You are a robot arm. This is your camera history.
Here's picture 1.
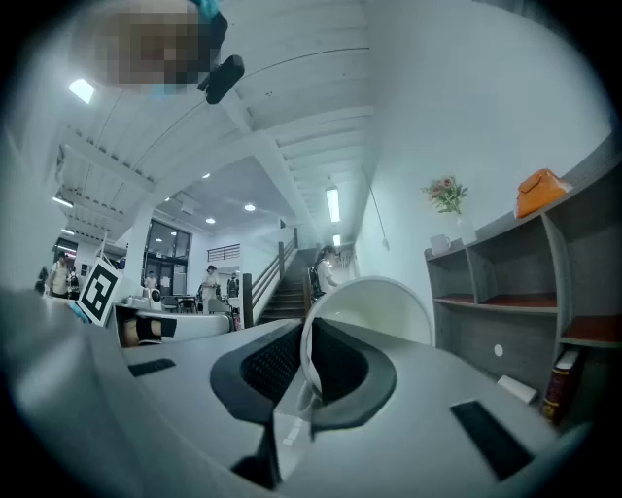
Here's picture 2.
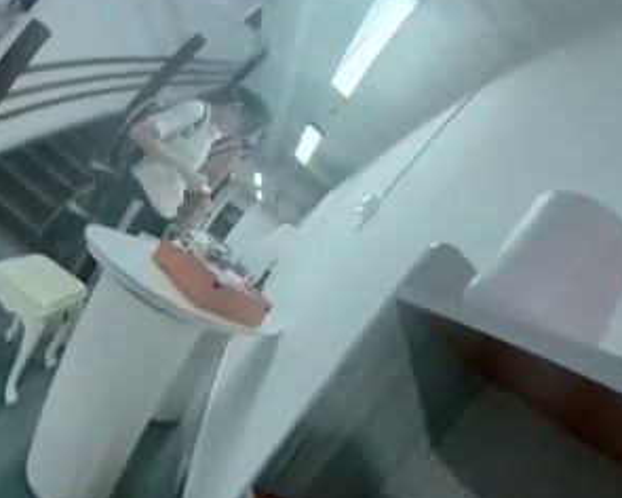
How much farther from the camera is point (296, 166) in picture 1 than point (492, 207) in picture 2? 153 cm.
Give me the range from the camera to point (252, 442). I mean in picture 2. About 74 cm.
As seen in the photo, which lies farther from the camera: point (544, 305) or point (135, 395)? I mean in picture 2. Point (135, 395).
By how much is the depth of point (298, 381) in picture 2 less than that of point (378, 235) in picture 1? 133 cm.
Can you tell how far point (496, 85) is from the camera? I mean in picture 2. About 123 cm.
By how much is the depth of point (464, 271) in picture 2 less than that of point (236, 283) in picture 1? 323 cm.
